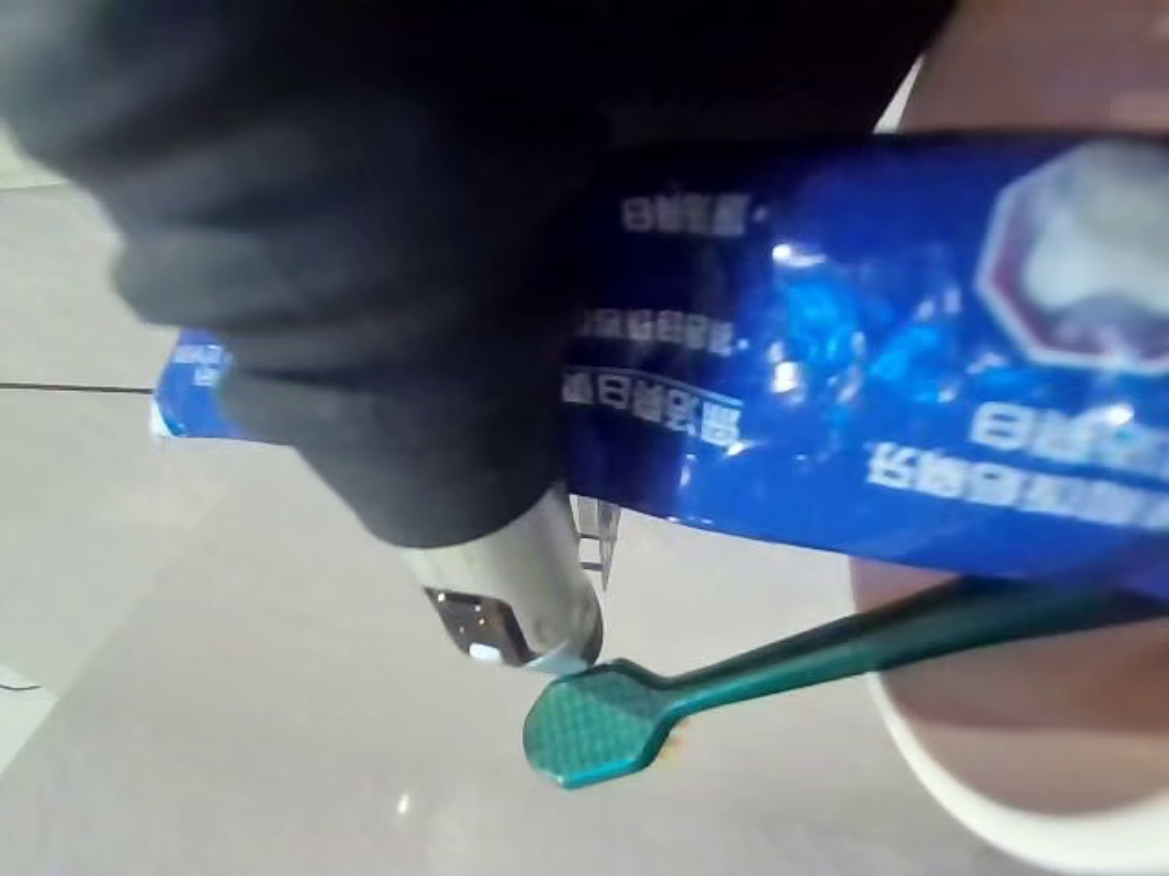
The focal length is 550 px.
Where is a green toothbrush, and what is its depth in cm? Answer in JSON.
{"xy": [594, 725], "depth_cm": 10.6}
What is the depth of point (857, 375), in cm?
6.4
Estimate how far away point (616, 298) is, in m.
0.076
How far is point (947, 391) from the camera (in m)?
0.059
